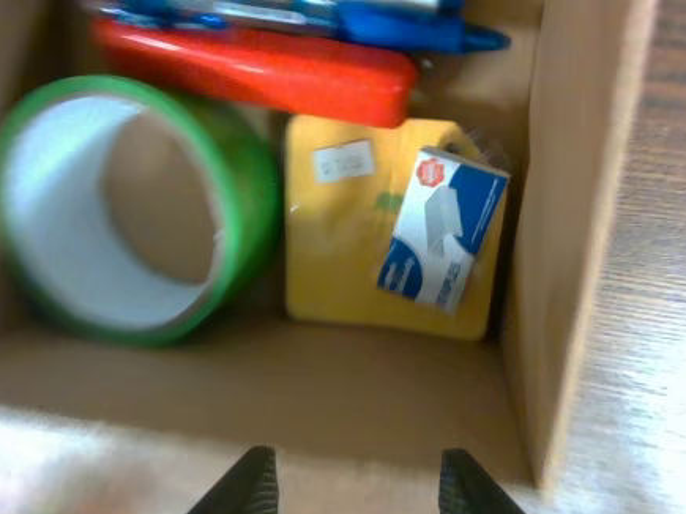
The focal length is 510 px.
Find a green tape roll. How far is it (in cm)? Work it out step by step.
Pixel: (92, 284)
Edge pixels: (99, 338), (163, 92)
Apparent span = √((163 − 99)² + (338 − 92)²) = 254 px
Physical span ≈ 8.9 cm
Distance from the camera = focal length × physical span / apparent span = 510 × 8.9 / 254 = 17.9 cm
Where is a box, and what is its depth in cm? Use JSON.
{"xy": [11, 410], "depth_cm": 14.3}
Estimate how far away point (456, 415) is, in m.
0.150
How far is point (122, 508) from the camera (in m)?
0.285
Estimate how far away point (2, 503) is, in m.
0.300
